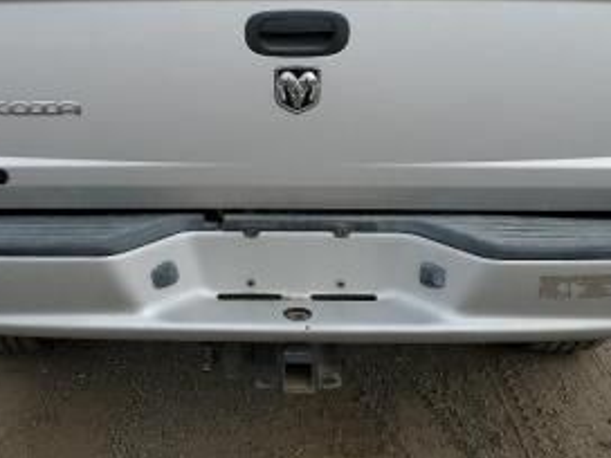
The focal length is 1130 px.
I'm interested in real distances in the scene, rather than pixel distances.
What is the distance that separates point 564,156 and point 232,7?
0.87 metres

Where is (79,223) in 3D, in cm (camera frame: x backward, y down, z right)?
(-275, -1, -55)

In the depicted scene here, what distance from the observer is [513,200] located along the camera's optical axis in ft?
9.08

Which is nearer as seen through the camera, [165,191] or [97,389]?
[165,191]

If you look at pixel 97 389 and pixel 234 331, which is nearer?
pixel 234 331

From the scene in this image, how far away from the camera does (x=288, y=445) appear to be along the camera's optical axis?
353 cm

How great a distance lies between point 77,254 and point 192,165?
0.35 meters

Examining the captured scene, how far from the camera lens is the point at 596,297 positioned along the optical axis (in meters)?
2.75

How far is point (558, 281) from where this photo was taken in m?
2.71

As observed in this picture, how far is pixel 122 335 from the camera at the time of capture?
2759mm

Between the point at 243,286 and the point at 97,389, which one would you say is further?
the point at 97,389

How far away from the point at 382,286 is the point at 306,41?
24.6 inches

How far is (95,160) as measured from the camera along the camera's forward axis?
270 cm

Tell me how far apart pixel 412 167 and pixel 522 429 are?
4.25 ft

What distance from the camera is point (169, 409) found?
3.72 meters

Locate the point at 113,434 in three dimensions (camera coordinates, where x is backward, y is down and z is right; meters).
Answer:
(-3.56, 0.64, -0.60)

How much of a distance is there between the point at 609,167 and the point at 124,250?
3.85 feet

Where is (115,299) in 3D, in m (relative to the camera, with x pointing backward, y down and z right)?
(-2.71, 0.17, -0.46)

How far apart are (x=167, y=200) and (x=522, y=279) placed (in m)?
0.87

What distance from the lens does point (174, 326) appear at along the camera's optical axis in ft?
9.00

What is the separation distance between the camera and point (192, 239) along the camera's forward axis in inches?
108
